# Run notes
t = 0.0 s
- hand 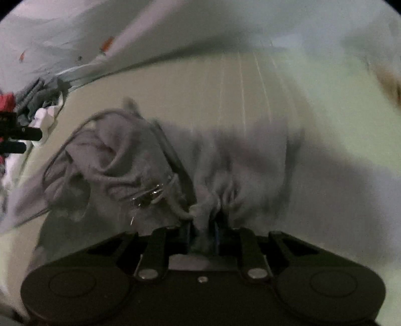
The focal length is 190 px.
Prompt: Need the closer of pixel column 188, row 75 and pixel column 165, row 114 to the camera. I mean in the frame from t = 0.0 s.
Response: pixel column 165, row 114

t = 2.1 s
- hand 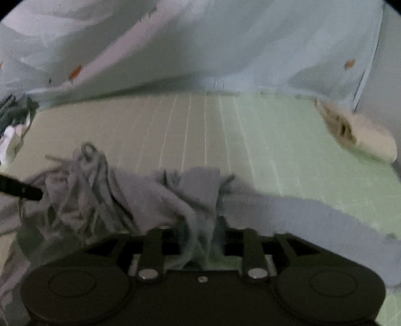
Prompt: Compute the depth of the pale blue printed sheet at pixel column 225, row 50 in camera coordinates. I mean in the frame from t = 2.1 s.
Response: 39.5 cm

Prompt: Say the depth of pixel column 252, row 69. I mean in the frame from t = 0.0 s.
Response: 33.9 cm

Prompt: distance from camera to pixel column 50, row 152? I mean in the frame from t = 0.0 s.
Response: 33.7 cm

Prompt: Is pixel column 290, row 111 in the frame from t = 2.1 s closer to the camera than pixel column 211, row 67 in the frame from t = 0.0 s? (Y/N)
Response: N

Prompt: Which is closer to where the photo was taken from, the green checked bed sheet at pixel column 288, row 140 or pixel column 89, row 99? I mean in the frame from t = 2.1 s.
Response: the green checked bed sheet at pixel column 288, row 140

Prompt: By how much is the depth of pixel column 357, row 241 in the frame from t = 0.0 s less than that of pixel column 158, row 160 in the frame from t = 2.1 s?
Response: 17.1 cm

